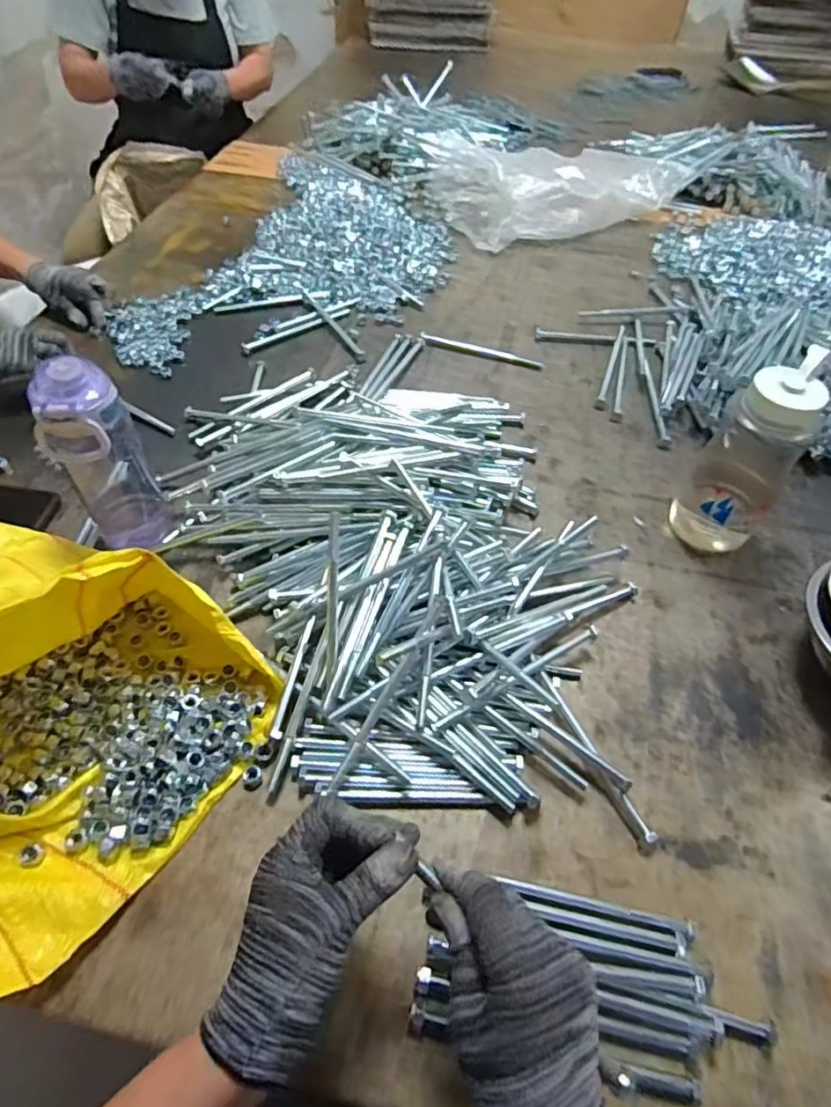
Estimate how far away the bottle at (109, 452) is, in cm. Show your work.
Edge pixels: (52, 357), (133, 547)
Real size: about 20.5 cm
Apparent size = sqrt((133 - 52)^2 + (547 - 357)^2) = 207 px
Focal length: about 600 px
Distance from the camera = focal length * real size / apparent size = 600 * 20.5 / 207 = 59.4 cm
